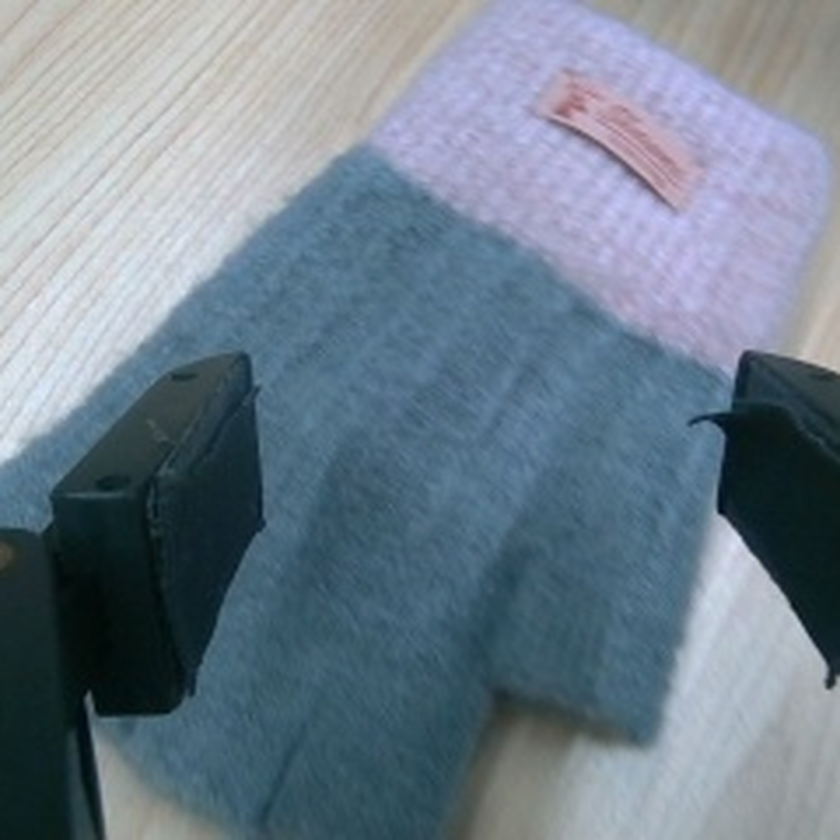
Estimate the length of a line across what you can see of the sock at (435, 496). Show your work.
Real span ≈ 16.3 cm
Edge pixels: (145, 768), (813, 144)
Span in the image = √((813 - 145)² + (768 - 144)²) = 914 px
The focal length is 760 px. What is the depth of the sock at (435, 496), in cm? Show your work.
Distance = focal length × real span / span in the image = 760 × 16.3 / 914 = 13.6 cm
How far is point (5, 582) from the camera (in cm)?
6.5
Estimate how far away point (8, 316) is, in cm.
15.3
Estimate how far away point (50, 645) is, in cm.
5.8
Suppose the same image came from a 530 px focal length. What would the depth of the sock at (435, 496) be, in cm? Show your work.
Distance = focal length × real span / span in the image = 530 × 16.3 / 914 = 9.5 cm
